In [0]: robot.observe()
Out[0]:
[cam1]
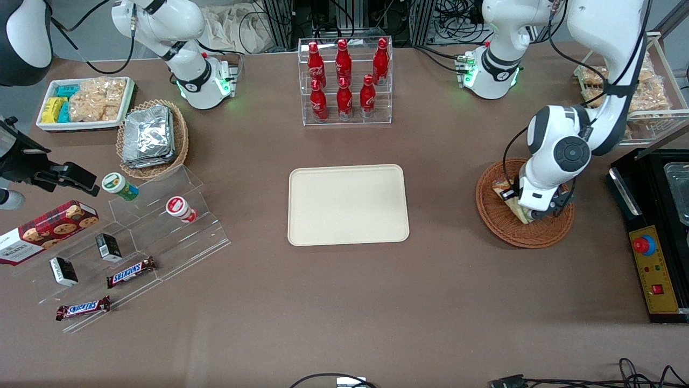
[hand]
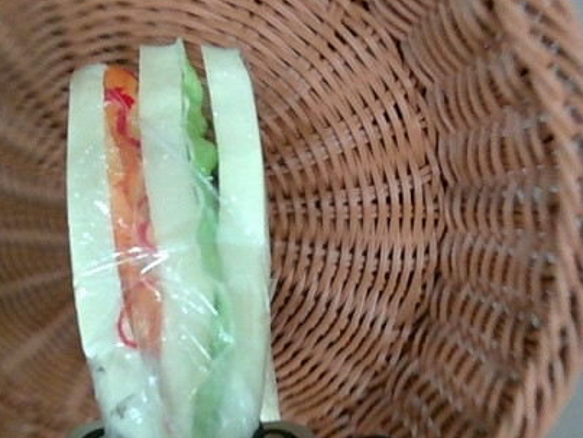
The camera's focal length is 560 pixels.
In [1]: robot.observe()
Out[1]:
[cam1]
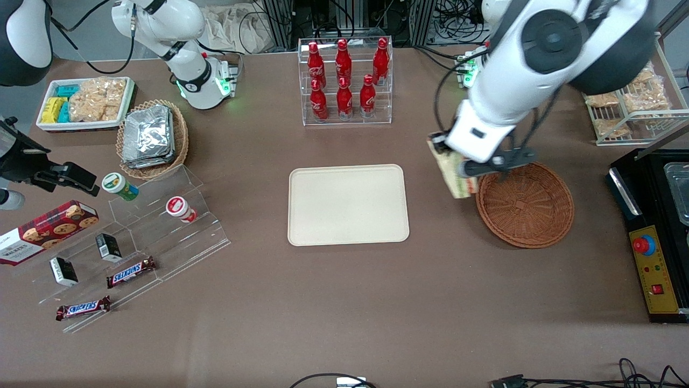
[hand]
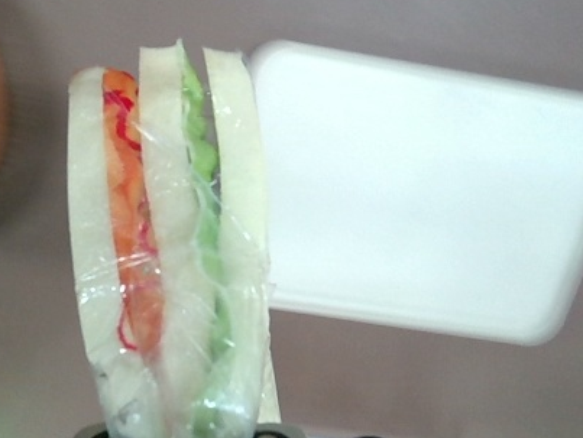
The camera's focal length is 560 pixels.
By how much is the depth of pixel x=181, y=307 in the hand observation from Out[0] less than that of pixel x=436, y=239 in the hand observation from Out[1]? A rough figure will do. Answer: 480 millimetres
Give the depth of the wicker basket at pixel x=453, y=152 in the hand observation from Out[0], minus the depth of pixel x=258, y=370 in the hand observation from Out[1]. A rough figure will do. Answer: 71 millimetres
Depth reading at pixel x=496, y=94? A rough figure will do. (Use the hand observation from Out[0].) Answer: 170 millimetres
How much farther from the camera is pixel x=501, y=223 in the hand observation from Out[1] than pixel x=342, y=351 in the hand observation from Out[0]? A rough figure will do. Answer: 373 millimetres
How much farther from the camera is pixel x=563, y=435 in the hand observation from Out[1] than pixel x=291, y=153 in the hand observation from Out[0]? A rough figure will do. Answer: 490 millimetres
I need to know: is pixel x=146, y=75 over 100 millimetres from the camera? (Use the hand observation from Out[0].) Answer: yes
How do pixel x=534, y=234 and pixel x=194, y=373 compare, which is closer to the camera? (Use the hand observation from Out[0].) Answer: pixel x=194, y=373
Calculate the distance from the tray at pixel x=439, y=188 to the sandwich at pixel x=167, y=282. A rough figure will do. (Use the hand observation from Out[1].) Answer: 491 millimetres
